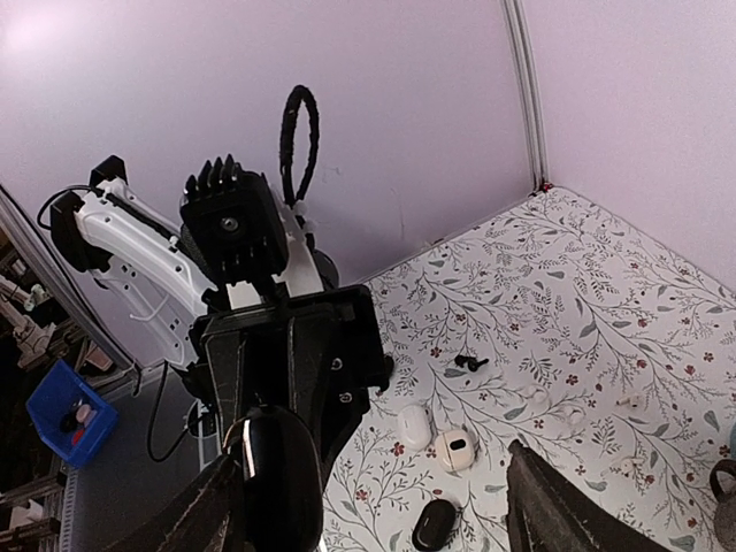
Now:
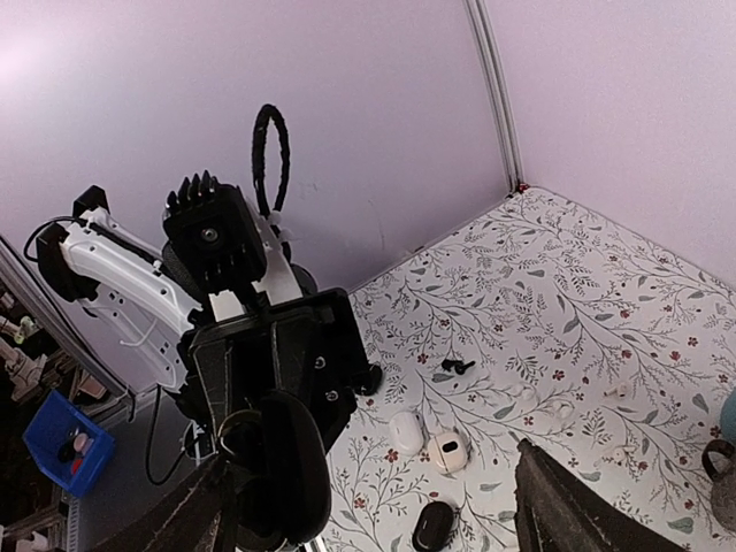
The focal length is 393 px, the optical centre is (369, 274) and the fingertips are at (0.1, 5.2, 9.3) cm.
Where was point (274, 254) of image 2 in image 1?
[296, 245]
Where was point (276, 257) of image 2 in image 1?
[299, 248]
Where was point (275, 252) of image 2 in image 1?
[298, 243]
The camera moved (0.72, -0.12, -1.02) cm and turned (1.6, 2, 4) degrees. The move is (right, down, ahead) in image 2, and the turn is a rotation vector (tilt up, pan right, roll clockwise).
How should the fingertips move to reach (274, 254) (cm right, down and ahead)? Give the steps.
Same point in image 1: (296, 245)
Lens distortion: small
With the camera's turn undone = (296, 245) rotated by (-1.6, -2, -4) degrees = (280, 262)
Parallax in y = 262 - 254 = 8 px, too small to triangulate
Estimated depth ≈ 20.7 cm
Right of the camera = (x - centre x) × depth / focal length = (274 - 369) × 20.7 / 393 = -5.0 cm
Down from the camera = (y - centre y) × depth / focal length = (254 - 274) × 20.7 / 393 = -1.1 cm
From the fingertips = (right, down, depth) - fingertips = (-5.0, -1.1, 20.7) - (0.1, 5.2, 9.3) = (-5.1, -6.3, 11.4) cm
If I closed now, would that point be between the fingertips? no
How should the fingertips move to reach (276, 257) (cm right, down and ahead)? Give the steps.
Same point in image 1: (299, 248)
Lens distortion: small
With the camera's turn undone = (299, 248) rotated by (-1.6, -2, -4) degrees = (284, 264)
Parallax in x = 284 - 276 = 8 px, too small to triangulate
Estimated depth ≈ 20.8 cm
Right of the camera = (x - centre x) × depth / focal length = (276 - 369) × 20.8 / 393 = -4.9 cm
Down from the camera = (y - centre y) × depth / focal length = (257 - 274) × 20.8 / 393 = -0.9 cm
From the fingertips = (right, down, depth) - fingertips = (-4.9, -0.9, 20.8) - (0.1, 5.2, 9.3) = (-5.0, -6.1, 11.5) cm
If I closed now, would that point be between the fingertips? no
